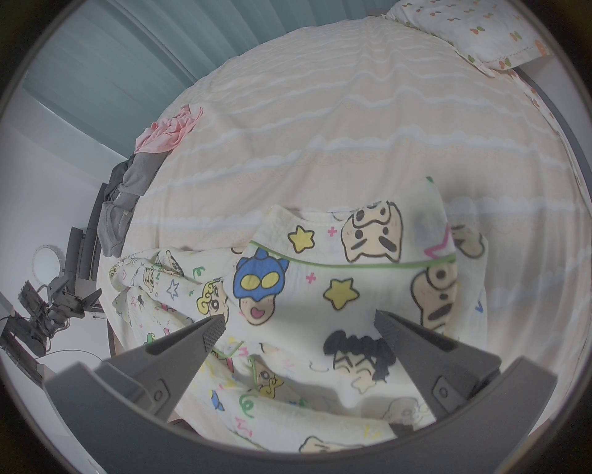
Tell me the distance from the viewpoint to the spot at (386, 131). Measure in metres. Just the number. 0.127
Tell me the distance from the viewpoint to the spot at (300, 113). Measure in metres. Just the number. 0.182
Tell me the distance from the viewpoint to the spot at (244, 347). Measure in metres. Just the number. 0.127
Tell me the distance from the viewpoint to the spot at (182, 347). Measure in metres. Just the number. 0.049
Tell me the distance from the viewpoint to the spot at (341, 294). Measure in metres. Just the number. 0.104
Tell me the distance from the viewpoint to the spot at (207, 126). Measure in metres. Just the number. 0.274
